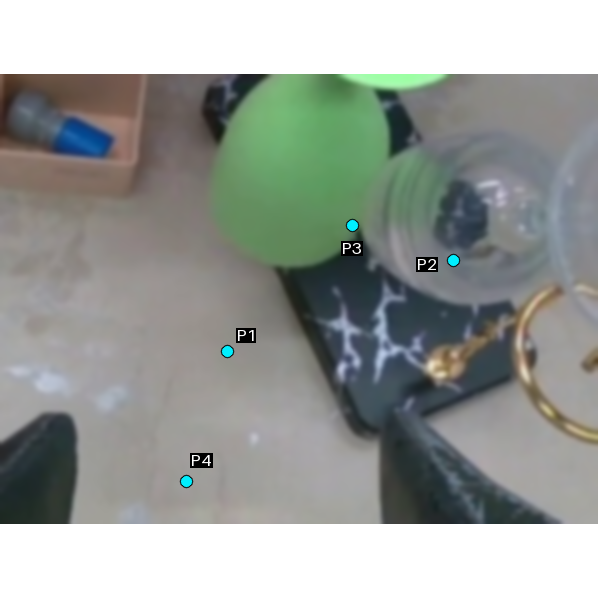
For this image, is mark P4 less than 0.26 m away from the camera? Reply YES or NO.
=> NO
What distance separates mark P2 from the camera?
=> 0.304 m
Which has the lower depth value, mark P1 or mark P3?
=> Mark P3
